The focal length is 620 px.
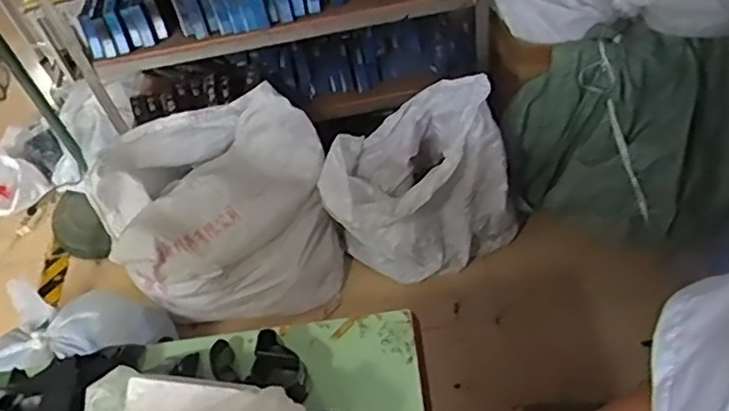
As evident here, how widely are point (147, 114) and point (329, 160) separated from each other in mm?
599

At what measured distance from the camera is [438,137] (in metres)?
1.737

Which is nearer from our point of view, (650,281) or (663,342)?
(663,342)

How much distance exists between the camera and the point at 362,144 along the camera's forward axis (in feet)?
5.811

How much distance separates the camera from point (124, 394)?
0.797 m

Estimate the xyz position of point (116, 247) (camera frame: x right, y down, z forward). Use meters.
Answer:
(-0.651, 0.110, 1.629)

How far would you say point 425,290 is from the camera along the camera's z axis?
187.7 centimetres

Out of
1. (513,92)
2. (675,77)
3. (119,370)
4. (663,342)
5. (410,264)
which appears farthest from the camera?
(410,264)

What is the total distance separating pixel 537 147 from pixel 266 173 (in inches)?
29.86

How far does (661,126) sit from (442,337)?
802 millimetres

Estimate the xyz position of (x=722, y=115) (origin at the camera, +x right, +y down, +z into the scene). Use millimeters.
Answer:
(876, -220, 1535)

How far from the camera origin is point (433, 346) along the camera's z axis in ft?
5.831

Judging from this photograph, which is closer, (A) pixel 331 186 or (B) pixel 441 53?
(A) pixel 331 186

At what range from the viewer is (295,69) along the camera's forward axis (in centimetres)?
180.9

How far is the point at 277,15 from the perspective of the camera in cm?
159.7

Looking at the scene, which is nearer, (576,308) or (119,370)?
(119,370)

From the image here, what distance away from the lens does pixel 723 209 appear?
1569mm

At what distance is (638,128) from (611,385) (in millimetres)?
722

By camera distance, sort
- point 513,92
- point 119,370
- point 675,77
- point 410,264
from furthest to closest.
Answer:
point 410,264 → point 513,92 → point 675,77 → point 119,370

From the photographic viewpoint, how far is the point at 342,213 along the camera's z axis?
65.45 inches

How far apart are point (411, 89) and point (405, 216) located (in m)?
0.420

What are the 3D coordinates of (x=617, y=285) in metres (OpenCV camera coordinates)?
(0.736, 0.231, 1.818)

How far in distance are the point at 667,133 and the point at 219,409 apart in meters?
1.283
